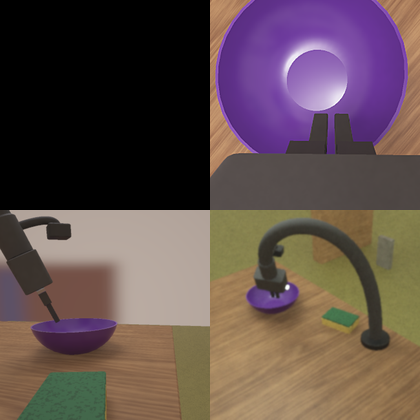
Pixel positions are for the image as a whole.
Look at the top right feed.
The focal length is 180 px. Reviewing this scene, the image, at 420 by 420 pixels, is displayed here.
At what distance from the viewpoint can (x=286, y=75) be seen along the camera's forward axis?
23.6 centimetres

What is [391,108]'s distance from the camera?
6.57 inches

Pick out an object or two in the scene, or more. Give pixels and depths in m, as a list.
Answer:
- bowl [310,64]: 0.230 m

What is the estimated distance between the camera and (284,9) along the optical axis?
0.20 m

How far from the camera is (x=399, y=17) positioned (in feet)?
0.70

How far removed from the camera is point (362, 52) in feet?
0.68

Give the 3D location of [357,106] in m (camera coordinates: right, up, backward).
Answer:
(0.051, -0.002, -0.210)

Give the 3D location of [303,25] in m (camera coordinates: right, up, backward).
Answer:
(-0.014, 0.097, -0.219)

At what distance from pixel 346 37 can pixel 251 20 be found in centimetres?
10.8

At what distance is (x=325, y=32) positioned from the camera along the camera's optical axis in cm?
22.0

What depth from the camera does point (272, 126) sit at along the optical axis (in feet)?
0.71

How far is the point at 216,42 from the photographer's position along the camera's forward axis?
0.26 metres
